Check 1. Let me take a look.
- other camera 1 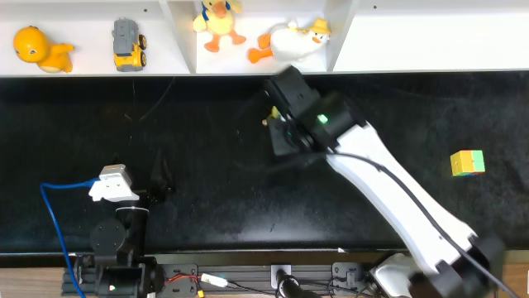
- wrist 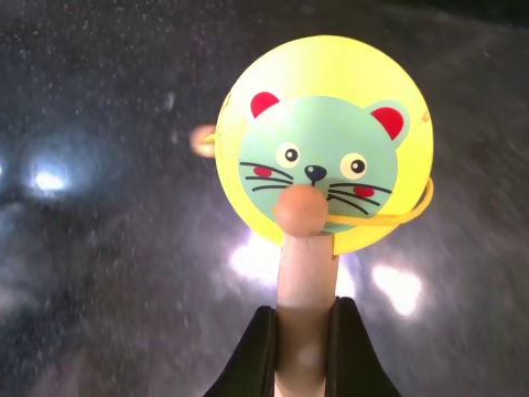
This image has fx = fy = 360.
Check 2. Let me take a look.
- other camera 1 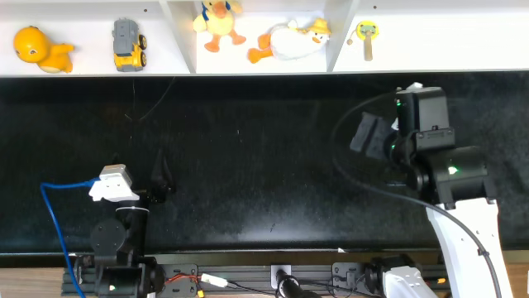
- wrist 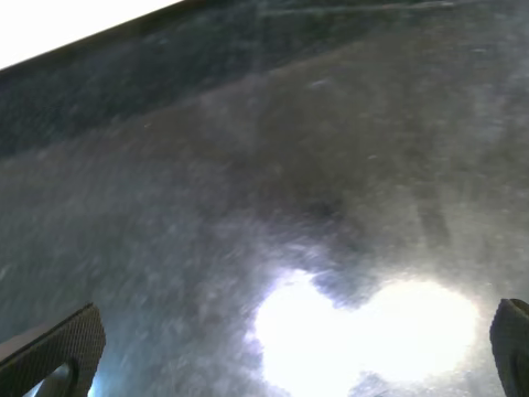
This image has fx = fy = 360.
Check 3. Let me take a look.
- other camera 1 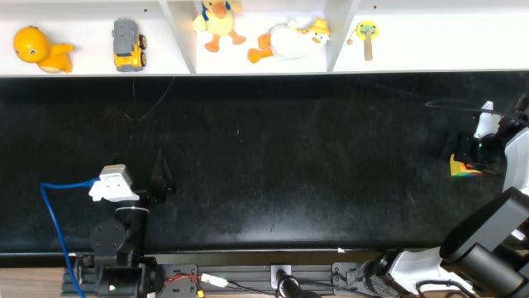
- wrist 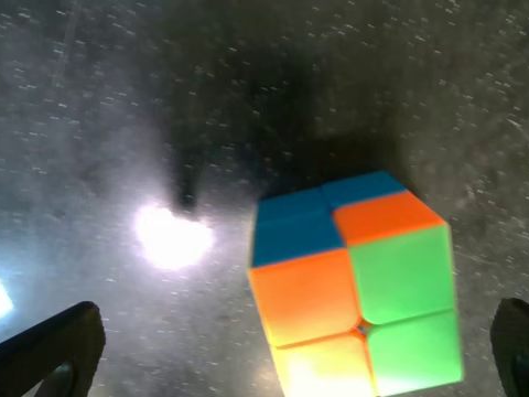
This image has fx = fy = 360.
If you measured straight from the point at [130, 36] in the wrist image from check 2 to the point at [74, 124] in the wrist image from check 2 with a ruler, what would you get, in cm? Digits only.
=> 9.3
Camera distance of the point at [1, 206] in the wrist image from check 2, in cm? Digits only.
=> 33.7
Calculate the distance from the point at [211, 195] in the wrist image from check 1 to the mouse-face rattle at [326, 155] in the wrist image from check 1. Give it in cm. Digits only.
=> 17.2
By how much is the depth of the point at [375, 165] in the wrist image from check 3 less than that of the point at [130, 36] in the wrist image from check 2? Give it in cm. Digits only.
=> 19.3
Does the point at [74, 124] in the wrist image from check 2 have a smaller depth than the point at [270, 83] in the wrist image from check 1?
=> no
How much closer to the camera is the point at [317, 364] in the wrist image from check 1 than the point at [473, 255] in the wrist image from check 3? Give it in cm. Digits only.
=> 7.0
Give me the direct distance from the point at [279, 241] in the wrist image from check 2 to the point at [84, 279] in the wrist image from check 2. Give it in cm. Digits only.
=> 17.6
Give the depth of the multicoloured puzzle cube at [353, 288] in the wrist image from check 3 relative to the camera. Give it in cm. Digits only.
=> 9.0
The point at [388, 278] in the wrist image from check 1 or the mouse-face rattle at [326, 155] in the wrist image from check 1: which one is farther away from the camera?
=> point at [388, 278] in the wrist image from check 1
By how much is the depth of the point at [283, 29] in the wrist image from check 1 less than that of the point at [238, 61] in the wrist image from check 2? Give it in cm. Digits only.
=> 8.5
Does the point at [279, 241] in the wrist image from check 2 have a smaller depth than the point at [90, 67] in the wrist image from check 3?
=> no
